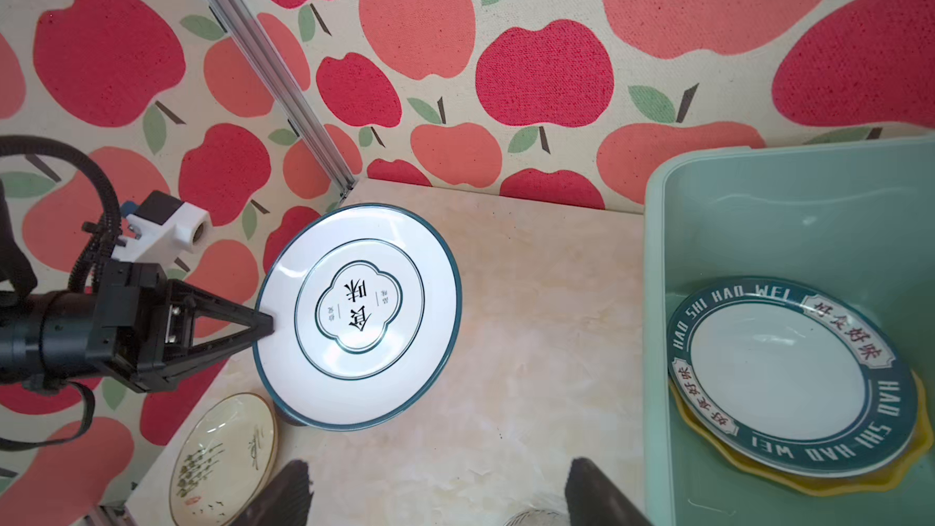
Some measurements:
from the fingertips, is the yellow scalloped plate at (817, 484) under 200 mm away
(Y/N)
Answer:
N
